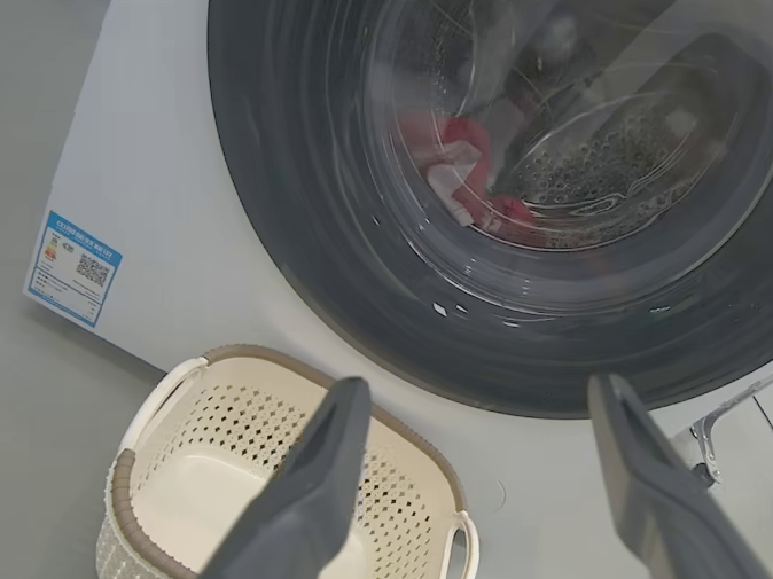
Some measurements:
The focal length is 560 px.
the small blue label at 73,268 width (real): 7 centimetres
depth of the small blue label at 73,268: 46 centimetres
